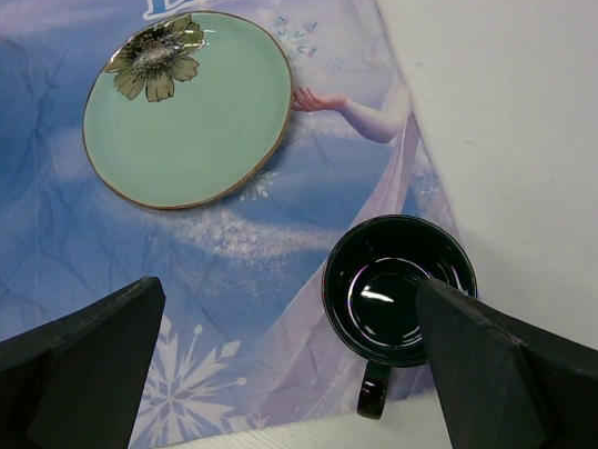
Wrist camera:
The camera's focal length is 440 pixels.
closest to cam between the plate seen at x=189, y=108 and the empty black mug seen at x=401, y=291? The empty black mug.
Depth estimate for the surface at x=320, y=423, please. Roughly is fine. Approx. 0.32 m.
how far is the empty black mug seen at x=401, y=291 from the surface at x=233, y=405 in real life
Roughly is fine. Approx. 0.15 m.
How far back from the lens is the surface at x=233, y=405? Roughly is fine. Approx. 0.33 m.
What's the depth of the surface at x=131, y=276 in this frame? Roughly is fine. Approx. 0.37 m.
